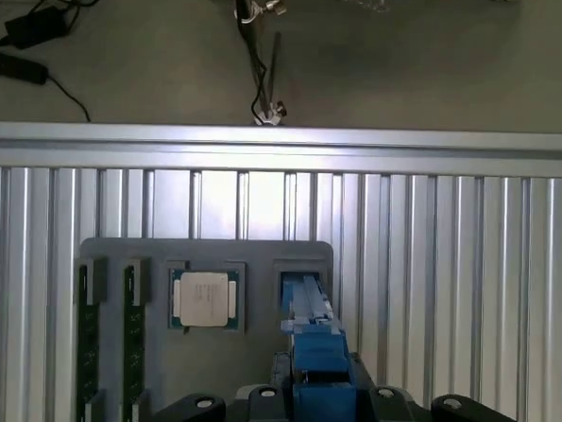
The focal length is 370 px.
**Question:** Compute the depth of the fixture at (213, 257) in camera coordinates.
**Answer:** approximately 29.9 centimeters

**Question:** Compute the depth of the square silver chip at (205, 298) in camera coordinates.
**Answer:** approximately 28.4 centimeters

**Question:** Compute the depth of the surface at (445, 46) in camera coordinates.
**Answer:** approximately 117.3 centimeters

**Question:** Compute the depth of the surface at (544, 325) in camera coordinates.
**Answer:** approximately 30.4 centimeters

